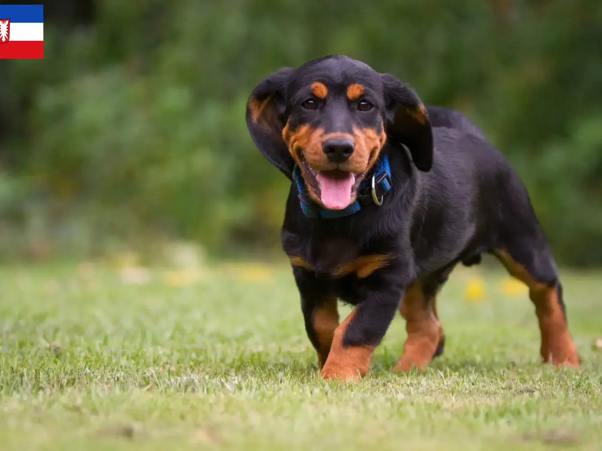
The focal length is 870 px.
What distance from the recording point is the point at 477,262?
200 inches

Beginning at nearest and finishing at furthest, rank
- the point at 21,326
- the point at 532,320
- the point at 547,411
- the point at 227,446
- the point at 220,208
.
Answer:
the point at 227,446 < the point at 547,411 < the point at 21,326 < the point at 532,320 < the point at 220,208

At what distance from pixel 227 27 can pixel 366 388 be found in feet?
38.5

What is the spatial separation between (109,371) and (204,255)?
28.7 feet

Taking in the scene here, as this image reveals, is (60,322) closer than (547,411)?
No

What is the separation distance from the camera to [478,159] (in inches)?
191

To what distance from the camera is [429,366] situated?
448 centimetres

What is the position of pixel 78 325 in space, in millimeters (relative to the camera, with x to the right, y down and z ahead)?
(-1408, 637, 5510)

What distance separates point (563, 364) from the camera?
472 cm

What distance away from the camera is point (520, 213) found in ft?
16.1

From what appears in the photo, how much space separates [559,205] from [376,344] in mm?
10614

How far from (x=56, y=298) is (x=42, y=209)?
5.25m

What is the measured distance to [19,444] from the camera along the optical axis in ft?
7.66

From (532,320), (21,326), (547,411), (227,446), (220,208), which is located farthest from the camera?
(220,208)

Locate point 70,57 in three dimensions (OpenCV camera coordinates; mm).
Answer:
(-3949, -2879, 14877)

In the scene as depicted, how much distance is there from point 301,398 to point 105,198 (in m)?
10.5

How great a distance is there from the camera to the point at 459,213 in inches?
179

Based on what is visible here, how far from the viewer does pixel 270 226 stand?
14.0 m

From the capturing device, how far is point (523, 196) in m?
4.97

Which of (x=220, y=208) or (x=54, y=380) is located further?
(x=220, y=208)

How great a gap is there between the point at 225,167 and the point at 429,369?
9.71m

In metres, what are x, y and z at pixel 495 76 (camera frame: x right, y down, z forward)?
(3.29, -2.52, 14.83)

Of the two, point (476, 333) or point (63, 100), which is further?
point (63, 100)
